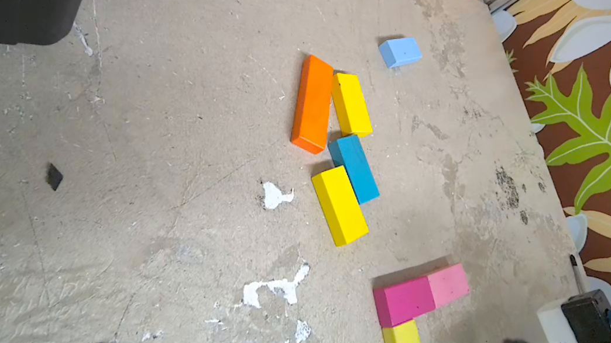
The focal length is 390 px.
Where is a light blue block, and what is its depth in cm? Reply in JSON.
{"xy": [399, 51], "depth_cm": 47.7}
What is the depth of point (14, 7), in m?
0.207
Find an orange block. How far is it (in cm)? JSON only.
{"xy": [313, 106], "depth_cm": 35.9}
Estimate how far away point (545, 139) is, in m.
0.737
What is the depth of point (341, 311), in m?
0.319
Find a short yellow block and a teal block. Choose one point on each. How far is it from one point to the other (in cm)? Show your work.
Short yellow block: pixel (352, 106), depth ≈ 39.0 cm
Teal block: pixel (355, 168), depth ≈ 36.3 cm
Offset across the image ≈ 5.6 cm
Depth offset = 39.0 - 36.3 = 2.7 cm
Distance = √(offset across the image² + depth offset²) = √(5.6² + 2.7²) = 6.2 cm
